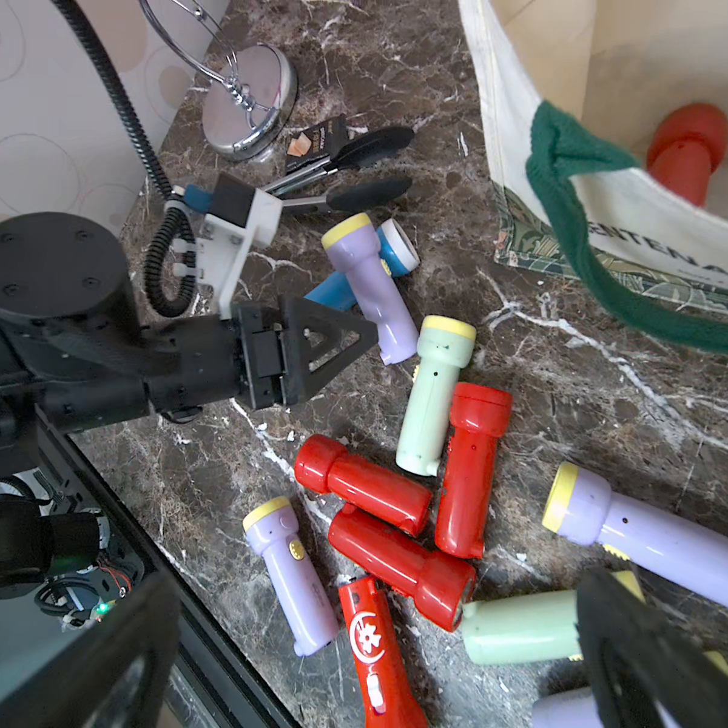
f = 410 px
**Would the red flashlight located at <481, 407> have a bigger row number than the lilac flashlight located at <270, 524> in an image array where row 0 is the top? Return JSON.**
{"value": "no"}

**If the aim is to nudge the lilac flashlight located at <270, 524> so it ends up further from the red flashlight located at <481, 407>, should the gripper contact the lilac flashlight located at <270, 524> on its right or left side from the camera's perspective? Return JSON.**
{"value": "right"}

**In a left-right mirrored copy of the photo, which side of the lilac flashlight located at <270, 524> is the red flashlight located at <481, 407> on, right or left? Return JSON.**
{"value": "left"}

